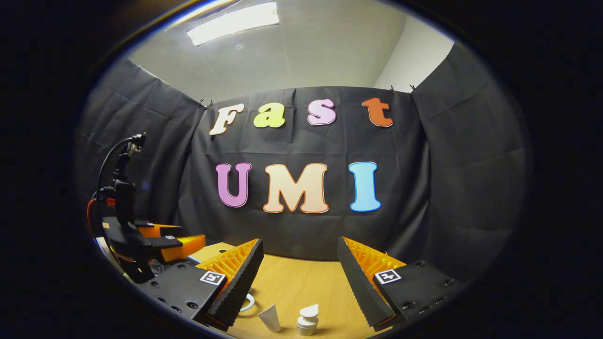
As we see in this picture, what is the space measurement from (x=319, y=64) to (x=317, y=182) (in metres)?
2.310

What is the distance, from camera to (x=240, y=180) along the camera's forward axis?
2.944 ft

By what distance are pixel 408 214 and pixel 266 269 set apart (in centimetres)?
85.8

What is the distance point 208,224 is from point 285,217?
0.613 metres

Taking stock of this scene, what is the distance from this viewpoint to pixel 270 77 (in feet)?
7.194

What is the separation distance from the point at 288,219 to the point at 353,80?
2.740 m

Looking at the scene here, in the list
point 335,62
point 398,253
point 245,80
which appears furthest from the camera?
point 245,80

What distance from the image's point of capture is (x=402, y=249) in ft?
2.092

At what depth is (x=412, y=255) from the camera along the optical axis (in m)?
0.603

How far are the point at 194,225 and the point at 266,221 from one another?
0.640 meters

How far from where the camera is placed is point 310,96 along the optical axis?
101.9 cm

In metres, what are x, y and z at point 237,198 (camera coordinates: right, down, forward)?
(-0.409, 0.179, 0.878)

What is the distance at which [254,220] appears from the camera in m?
0.840

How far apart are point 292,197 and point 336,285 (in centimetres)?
58.2

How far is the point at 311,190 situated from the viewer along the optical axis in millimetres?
829

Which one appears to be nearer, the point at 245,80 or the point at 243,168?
the point at 243,168

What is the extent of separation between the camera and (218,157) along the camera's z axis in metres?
0.985

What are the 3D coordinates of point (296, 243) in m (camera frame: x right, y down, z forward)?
(-0.035, 0.460, 0.781)

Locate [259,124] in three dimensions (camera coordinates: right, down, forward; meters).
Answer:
(-0.310, -0.409, 1.016)

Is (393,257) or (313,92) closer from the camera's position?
(393,257)

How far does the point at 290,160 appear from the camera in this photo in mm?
894

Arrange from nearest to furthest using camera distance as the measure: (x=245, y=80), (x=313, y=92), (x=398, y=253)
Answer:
(x=398, y=253) < (x=313, y=92) < (x=245, y=80)

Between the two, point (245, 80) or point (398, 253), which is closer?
point (398, 253)
